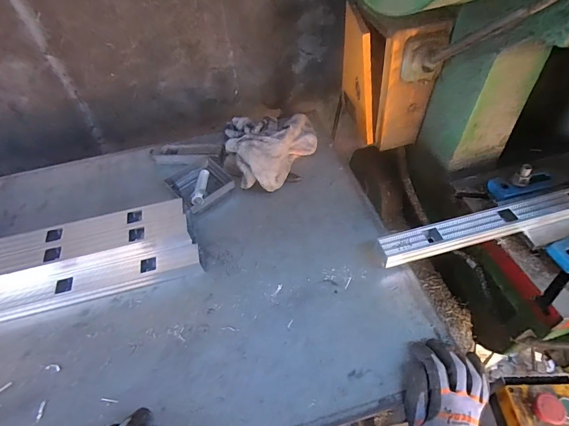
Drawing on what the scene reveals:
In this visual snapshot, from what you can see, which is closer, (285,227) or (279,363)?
(279,363)

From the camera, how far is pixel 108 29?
1138mm

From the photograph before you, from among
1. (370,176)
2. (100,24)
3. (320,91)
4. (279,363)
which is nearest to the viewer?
(279,363)

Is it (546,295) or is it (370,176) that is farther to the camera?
(370,176)

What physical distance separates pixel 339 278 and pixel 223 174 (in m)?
0.34

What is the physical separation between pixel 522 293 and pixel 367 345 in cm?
31.7

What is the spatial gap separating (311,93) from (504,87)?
1003mm

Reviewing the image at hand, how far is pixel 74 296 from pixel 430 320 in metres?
0.56

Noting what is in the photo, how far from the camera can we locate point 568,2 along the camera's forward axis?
0.41m

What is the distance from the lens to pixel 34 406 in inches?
18.42

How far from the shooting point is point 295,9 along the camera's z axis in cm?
118.9

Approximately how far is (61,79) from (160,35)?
384mm

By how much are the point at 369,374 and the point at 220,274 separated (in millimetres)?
278

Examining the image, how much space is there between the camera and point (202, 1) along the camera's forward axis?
1.18 meters

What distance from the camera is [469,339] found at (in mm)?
759

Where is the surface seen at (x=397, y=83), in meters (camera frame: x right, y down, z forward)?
(0.232, -0.265, 0.684)

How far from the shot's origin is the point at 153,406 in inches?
18.09

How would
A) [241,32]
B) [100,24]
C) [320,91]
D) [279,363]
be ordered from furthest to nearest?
[320,91] → [241,32] → [100,24] → [279,363]

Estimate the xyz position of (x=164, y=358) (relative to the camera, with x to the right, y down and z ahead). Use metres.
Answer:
(-0.175, 0.214, 0.499)

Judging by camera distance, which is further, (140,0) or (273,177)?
(140,0)

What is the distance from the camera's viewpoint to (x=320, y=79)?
1.43 meters

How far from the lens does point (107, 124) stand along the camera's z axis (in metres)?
1.36

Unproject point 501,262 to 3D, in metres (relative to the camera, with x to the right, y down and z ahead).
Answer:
(0.403, 0.092, 0.612)
